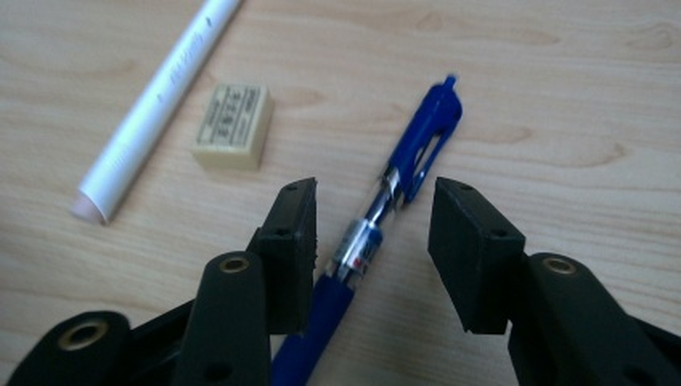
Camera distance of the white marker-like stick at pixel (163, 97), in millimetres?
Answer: around 138 mm
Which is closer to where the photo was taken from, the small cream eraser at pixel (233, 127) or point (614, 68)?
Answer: the small cream eraser at pixel (233, 127)
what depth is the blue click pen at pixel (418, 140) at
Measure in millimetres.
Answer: around 124 mm
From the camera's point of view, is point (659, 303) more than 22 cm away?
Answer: no
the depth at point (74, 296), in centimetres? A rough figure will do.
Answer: around 11 cm
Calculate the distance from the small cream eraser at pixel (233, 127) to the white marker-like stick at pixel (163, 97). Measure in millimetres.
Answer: around 38 mm
